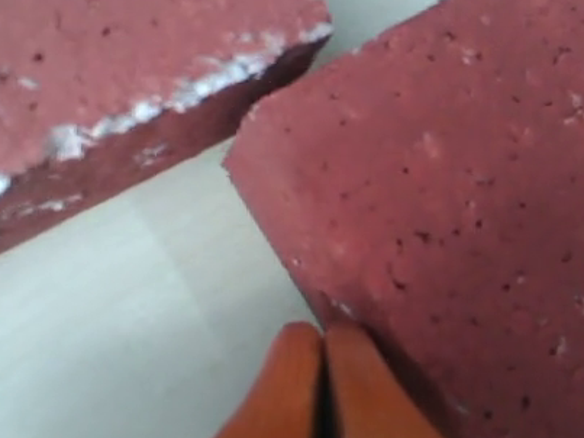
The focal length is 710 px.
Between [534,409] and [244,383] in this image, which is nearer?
[534,409]

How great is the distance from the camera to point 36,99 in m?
0.105

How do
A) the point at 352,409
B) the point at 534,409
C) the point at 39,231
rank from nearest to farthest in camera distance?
the point at 352,409 → the point at 534,409 → the point at 39,231

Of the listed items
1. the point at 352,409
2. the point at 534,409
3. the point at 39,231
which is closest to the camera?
the point at 352,409

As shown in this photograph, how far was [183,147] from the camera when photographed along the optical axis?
143mm

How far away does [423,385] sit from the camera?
11.0 centimetres

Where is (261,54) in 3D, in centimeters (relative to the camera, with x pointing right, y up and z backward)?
(-0.5, 2.7, -11.5)

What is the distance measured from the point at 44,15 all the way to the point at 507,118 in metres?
0.075

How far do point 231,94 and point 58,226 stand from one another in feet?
0.176

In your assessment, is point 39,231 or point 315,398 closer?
point 315,398

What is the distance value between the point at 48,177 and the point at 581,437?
9.0cm

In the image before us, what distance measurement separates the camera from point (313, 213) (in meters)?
0.112

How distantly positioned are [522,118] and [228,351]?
8.0cm

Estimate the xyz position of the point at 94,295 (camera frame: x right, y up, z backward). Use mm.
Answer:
(-41, -16, -152)

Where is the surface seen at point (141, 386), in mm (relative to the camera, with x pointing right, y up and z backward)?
(-31, -35, -153)

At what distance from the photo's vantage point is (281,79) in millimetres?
130

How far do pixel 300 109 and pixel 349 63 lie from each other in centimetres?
1.2

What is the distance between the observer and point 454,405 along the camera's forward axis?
0.108m

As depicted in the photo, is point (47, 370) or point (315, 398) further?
point (47, 370)

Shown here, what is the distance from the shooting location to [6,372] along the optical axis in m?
0.146

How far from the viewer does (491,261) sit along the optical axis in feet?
0.371

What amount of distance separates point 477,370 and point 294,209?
3.8cm

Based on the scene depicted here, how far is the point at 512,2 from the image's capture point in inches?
4.85
